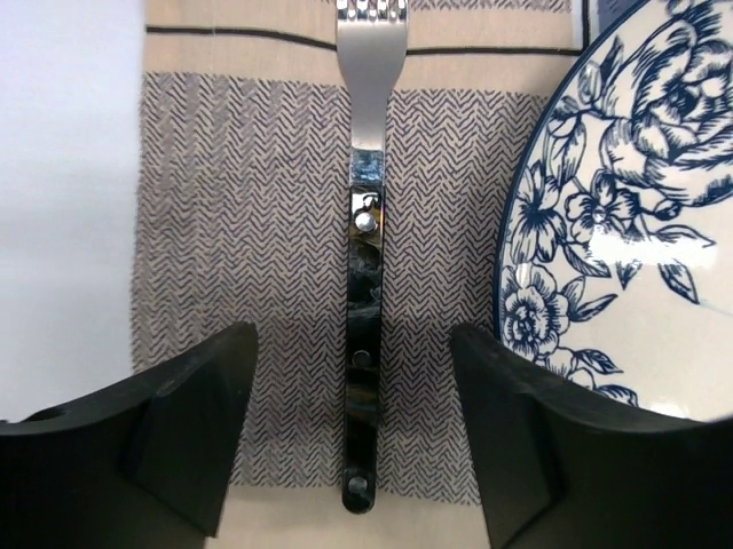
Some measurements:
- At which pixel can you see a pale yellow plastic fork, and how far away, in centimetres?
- can't see any pale yellow plastic fork
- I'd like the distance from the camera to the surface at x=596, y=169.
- 14.5 centimeters
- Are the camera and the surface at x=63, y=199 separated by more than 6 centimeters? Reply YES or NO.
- YES
